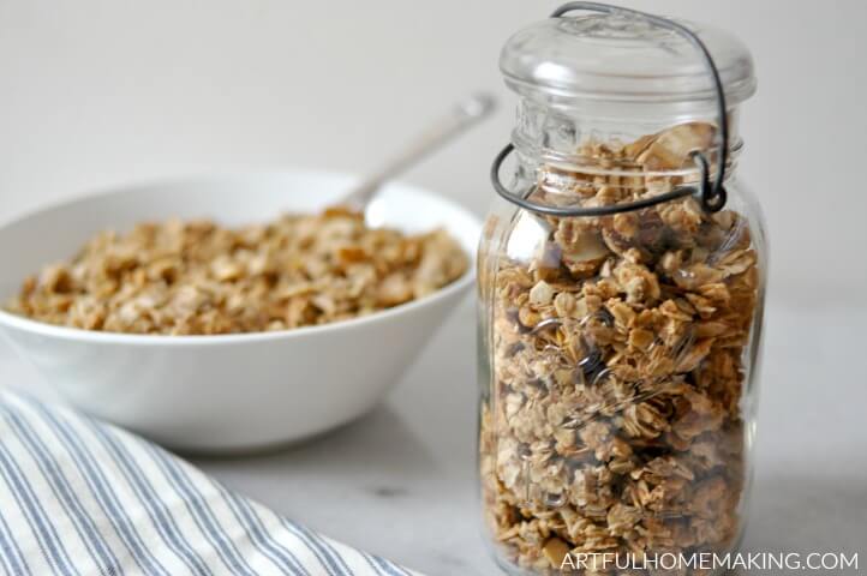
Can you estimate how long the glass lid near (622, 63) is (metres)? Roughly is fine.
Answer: around 0.08 m
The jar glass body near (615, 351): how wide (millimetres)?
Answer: around 87 mm
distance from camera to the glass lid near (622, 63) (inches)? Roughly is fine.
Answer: around 20 in
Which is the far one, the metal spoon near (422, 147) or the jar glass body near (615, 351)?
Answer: the metal spoon
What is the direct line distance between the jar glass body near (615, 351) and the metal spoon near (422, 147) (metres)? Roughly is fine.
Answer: around 0.26 m
